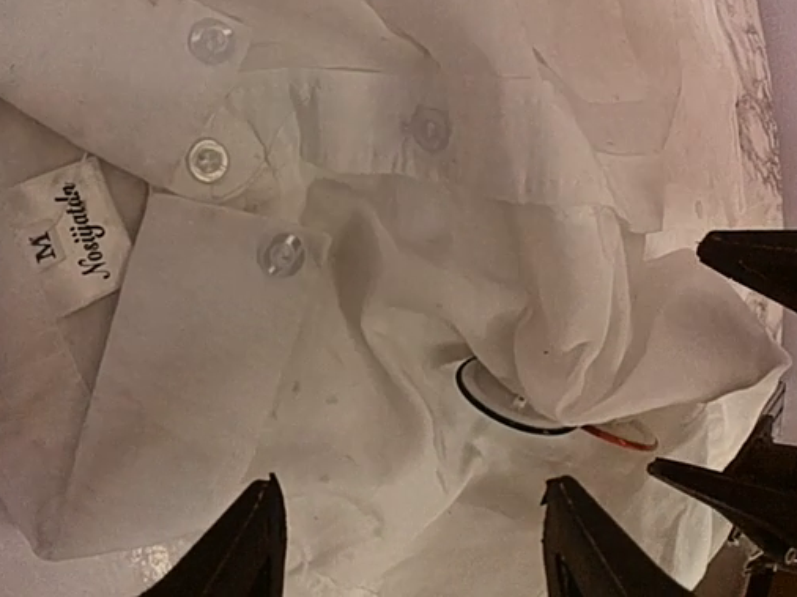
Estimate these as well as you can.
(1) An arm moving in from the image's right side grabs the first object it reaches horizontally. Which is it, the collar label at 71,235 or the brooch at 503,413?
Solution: The brooch
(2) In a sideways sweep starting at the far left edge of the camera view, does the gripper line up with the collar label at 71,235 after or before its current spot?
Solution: Before
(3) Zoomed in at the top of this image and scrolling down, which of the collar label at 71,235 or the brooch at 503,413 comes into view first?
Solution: The collar label
